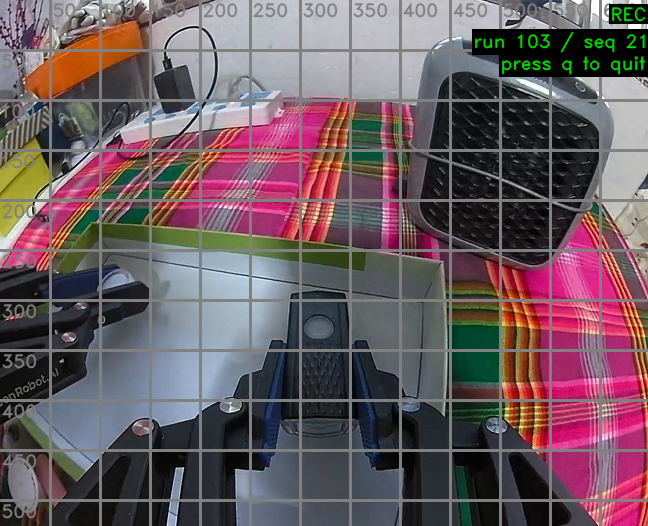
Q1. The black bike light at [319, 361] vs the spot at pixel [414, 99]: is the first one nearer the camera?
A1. Yes

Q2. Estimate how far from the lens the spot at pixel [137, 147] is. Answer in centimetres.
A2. 33.9

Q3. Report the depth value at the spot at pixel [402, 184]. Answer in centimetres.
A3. 22.3

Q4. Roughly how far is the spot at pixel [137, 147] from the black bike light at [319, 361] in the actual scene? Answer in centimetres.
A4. 41.0

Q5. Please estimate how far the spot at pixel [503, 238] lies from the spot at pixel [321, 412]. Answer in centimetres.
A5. 13.8

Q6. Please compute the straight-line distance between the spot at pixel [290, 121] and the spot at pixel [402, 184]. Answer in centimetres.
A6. 18.7

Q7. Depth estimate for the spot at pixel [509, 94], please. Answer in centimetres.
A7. 10.0

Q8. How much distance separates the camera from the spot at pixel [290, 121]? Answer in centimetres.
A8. 33.1

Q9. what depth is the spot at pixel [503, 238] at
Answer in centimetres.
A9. 14.9

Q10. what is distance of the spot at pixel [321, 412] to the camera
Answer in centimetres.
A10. 9.2

